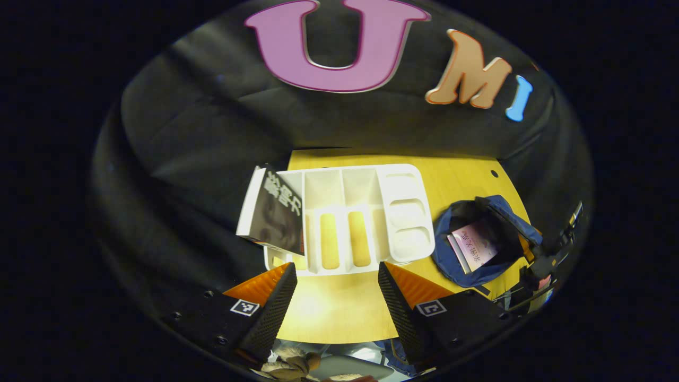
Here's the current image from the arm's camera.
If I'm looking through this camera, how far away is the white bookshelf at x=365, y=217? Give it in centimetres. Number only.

51

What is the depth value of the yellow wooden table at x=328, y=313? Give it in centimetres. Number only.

35

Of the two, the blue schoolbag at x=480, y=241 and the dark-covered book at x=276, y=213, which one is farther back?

blue schoolbag

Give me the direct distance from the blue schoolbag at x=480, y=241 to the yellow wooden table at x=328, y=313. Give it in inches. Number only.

20

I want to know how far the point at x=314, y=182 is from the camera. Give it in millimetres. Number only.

402

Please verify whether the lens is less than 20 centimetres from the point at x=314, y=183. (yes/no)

no

